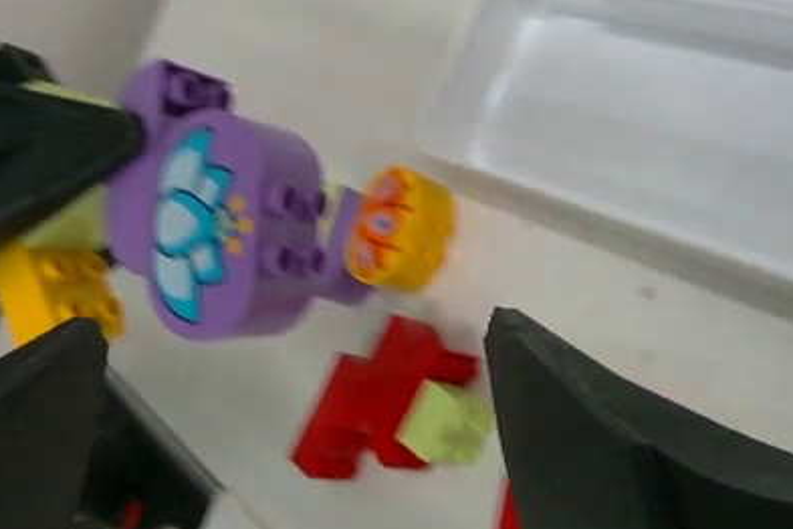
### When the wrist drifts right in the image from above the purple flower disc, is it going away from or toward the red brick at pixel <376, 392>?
toward

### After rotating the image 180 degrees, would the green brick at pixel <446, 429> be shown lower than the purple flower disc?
no

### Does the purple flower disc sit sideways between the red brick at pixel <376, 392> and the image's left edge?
yes

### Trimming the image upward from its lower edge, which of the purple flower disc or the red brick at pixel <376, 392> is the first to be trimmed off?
the red brick

